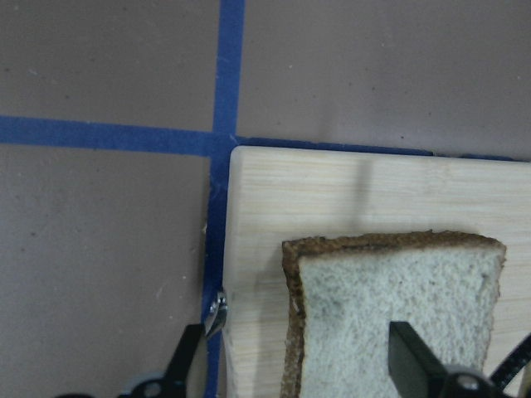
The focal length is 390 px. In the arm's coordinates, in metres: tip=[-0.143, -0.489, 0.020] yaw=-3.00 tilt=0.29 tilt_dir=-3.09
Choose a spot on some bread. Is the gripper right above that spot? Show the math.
Bread: pixel (428, 279)
Going straight down, the gripper lands at: (295, 337)
Error right in the image ≈ 0.060 m
Error up in the image ≈ 0.020 m
Image right, in the arm's axes = (cos(yaw), sin(yaw)) = (cos(-3.00), sin(-3.00)) = (-0.990, -0.141)
Image up, in the arm's axes = (-sin(yaw), cos(yaw)) = (0.141, -0.990)
Move = error right × image right + error up × image up = 0.060 × (-0.990, -0.141) + 0.020 × (0.141, -0.990) = (-0.057, -0.028) m
Target = tip + move = (-0.143, -0.489) + (-0.057, -0.028) = (-0.200, -0.517) m
Distance to move = √((-0.057)² + (-0.028)²) = 0.064 m
Lined up (within 0.02 m)? 0.064 ≥ 0.02, so no
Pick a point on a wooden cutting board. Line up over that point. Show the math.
Wooden cutting board: pixel (288, 194)
Going straight down, the gripper lands at: (295, 337)
Error right in the image ≈ -0.001 m
Error up in the image ≈ 0.060 m
Image right, in the arm's axes = (cos(yaw), sin(yaw)) = (cos(-3.00), sin(-3.00)) = (-0.990, -0.141)
Image up, in the arm's axes = (-sin(yaw), cos(yaw)) = (0.141, -0.990)
Move = error right × image right + error up × image up = -0.001 × (-0.990, -0.141) + 0.060 × (0.141, -0.990) = (0.009, -0.059) m
Target = tip + move = (-0.143, -0.489) + (0.009, -0.059) = (-0.134, -0.548) m
Distance to move = √(0.009² + (-0.059)²) = 0.060 m
Lined up already (within 0.02 m)? 0.060 ≥ 0.02, so no
